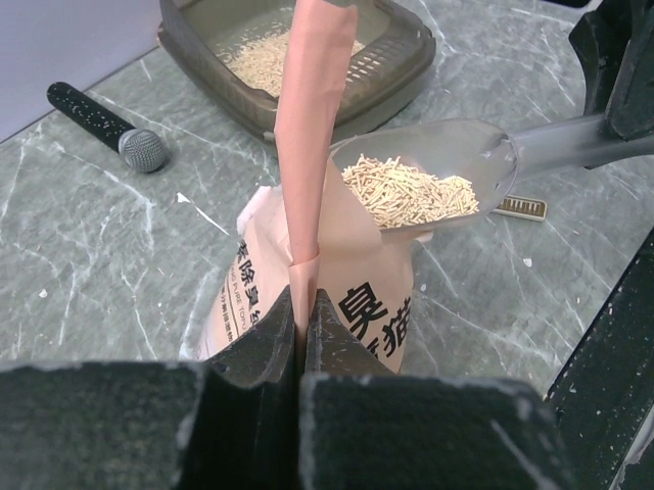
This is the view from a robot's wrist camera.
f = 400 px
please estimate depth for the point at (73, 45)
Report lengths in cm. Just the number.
57.9
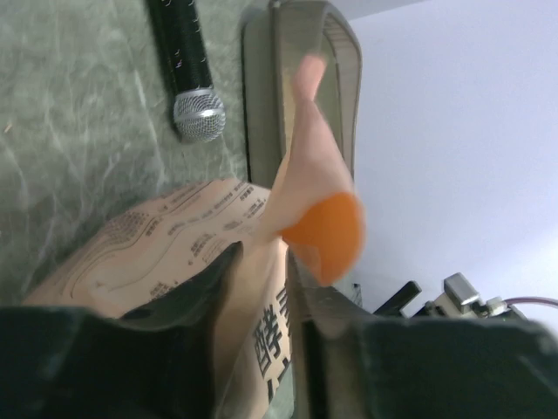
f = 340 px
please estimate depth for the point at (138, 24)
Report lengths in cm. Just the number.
30.3
